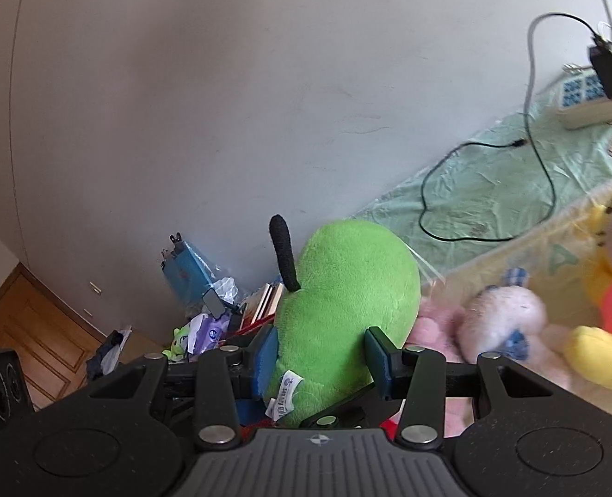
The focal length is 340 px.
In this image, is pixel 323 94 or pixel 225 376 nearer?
pixel 225 376

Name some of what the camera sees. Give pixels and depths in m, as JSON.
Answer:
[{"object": "bed sheet", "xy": [472, 181], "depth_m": 0.493}, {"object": "white-pink plush", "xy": [500, 315], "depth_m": 0.234}]

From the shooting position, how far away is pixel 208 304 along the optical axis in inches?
38.20

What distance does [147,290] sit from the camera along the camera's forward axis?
1.414m

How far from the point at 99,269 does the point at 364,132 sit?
4.690 ft

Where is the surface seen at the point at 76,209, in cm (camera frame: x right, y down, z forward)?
(-94.2, -15.9, 118.2)

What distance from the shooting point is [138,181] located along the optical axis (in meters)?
0.952

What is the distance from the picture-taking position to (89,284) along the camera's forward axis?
65.84 inches

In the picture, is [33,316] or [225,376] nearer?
[225,376]

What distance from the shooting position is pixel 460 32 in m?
0.451

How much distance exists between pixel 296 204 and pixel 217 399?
30.48 inches

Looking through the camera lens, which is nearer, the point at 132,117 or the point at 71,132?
the point at 132,117

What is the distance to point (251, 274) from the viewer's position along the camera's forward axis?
3.538 ft

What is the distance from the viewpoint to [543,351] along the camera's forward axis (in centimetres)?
20.5

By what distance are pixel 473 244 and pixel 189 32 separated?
66.1 cm

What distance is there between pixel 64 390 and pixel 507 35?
2989 mm

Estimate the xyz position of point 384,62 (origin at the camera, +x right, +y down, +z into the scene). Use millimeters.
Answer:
(135, -330, 536)

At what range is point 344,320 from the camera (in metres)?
0.139
